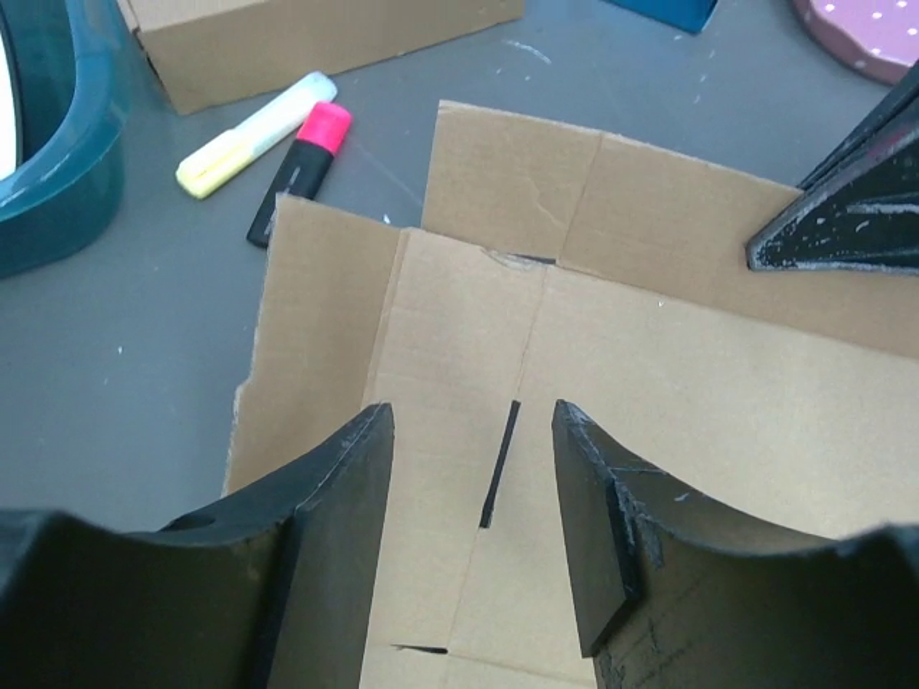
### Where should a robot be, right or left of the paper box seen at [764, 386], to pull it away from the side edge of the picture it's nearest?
Left.

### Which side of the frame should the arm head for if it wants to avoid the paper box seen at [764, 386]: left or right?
Left.

